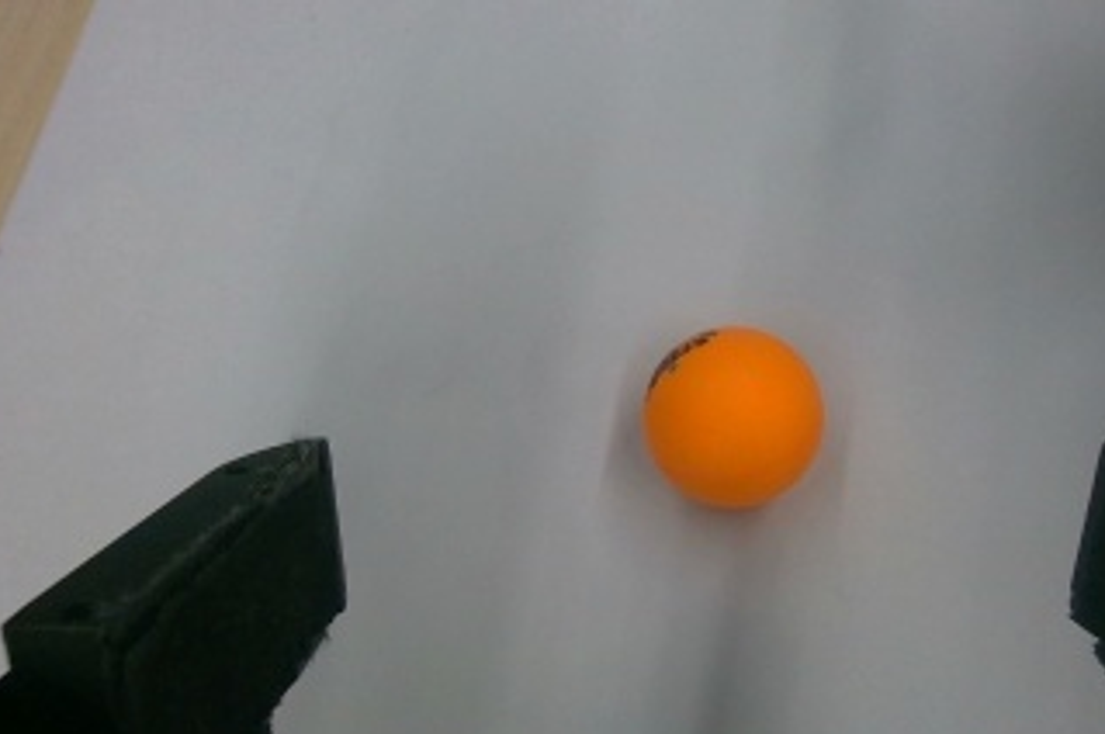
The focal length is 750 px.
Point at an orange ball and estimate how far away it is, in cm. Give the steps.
Location: (732, 417)
Edge pixels: (669, 482), (796, 354)
Apparent size = √((796 − 669)² + (482 − 354)²) = 180 px
Actual size ≈ 3.8 cm
Distance = focal length × actual size / apparent size = 750 × 3.8 / 180 = 15.8 cm
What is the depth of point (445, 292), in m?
0.212
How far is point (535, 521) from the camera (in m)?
0.191
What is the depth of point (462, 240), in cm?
21.6
